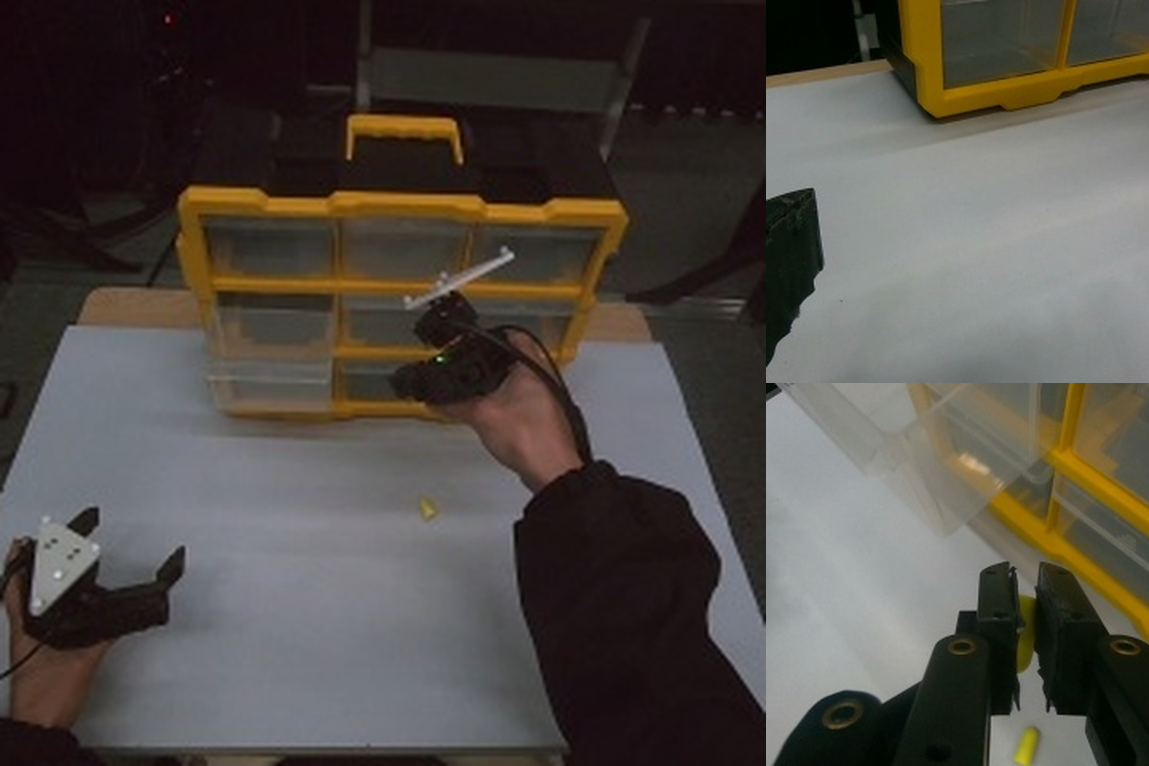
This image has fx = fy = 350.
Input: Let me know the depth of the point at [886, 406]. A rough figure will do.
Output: 0.25 metres.
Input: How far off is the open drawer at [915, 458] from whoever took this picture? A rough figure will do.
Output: 0.12 metres.
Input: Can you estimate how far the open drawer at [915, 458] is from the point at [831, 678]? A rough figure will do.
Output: 0.22 metres.
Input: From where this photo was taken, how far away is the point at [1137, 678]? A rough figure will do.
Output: 0.06 metres.
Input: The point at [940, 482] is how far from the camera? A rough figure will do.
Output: 0.14 metres.
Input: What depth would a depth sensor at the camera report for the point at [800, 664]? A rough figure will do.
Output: 0.30 metres.
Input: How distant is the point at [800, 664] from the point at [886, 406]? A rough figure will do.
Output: 0.21 metres.
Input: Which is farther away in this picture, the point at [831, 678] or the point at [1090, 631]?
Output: The point at [831, 678].
